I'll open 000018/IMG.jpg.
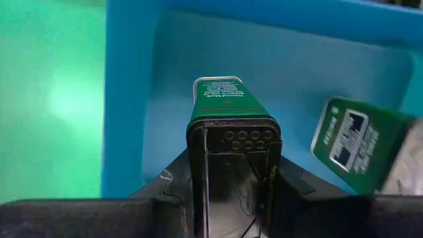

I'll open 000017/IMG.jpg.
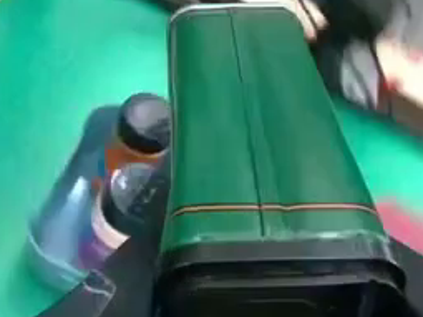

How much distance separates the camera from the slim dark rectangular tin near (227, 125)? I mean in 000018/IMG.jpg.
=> about 7.2 centimetres
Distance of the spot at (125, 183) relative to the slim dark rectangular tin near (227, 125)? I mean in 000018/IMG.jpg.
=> about 14.5 centimetres
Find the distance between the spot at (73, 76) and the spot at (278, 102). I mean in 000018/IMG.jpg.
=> about 19.1 centimetres
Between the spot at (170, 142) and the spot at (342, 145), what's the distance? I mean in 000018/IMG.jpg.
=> about 14.8 centimetres
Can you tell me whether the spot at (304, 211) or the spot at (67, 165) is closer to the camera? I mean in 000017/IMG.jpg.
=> the spot at (304, 211)
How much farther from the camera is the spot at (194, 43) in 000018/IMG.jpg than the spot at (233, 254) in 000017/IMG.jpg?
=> 11.7 centimetres
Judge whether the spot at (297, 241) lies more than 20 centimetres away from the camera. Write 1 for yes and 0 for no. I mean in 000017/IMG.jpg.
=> 0
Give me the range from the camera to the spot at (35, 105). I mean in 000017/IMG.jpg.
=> about 50.1 centimetres
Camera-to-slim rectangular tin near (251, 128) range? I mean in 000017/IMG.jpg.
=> about 9.0 centimetres
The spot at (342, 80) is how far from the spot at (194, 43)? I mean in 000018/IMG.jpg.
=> about 13.8 centimetres
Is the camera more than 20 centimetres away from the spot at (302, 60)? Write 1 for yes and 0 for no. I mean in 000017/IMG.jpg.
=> 0
